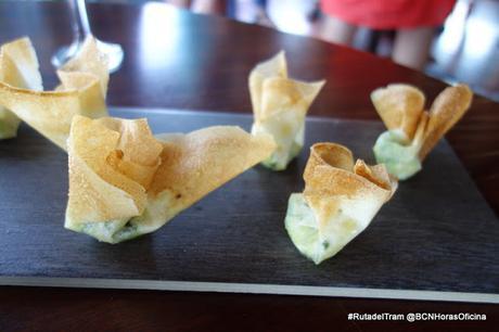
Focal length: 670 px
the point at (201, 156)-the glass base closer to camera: the point at (201, 156)
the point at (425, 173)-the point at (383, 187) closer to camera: the point at (383, 187)
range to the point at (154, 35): 667 mm
